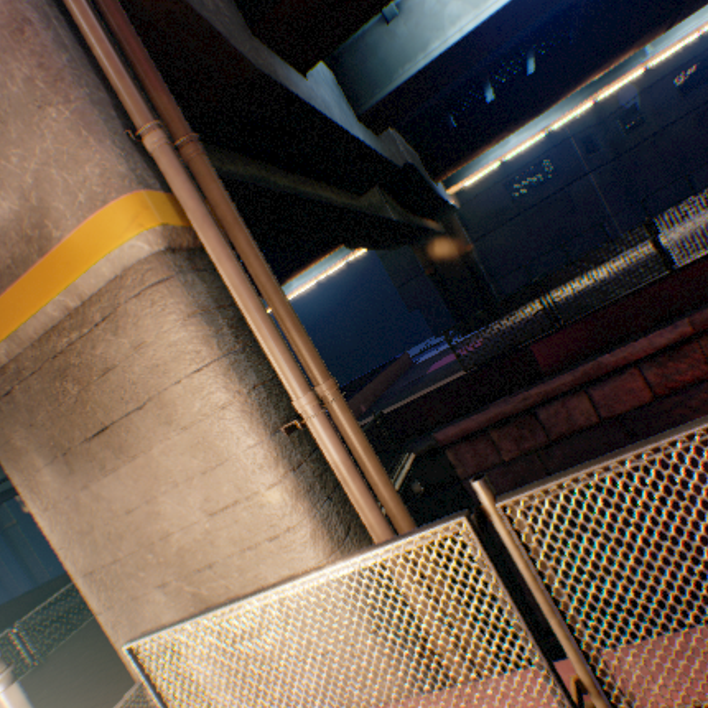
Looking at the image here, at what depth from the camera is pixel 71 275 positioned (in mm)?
4555

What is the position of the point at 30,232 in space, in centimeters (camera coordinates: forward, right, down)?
(460, -280, -103)

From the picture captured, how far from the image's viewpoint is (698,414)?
11565mm

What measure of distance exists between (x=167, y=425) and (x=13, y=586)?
91.2 meters

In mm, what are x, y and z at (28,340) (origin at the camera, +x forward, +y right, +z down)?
(4886, -3037, -112)

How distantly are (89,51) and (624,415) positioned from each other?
38.8ft

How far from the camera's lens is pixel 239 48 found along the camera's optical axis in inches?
278

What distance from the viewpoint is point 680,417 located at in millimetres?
11679

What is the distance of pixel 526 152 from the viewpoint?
137 feet

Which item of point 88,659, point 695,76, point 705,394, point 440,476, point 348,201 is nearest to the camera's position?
point 88,659

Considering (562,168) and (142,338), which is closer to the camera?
(142,338)

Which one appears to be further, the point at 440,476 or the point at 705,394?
the point at 440,476

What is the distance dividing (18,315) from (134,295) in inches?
49.4

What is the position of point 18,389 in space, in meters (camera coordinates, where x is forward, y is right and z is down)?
(5.06, -3.26, 0.36)

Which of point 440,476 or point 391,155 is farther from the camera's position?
point 391,155

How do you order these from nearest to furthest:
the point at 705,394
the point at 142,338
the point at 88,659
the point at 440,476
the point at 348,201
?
the point at 142,338 → the point at 88,659 → the point at 705,394 → the point at 440,476 → the point at 348,201

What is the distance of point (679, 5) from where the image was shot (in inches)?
793

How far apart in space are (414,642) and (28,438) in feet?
14.0

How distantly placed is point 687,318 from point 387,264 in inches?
1413

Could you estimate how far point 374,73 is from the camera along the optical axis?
1282 centimetres

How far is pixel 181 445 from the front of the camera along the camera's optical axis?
4.61m

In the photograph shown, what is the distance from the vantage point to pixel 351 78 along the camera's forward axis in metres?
13.0

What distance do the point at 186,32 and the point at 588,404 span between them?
34.6ft
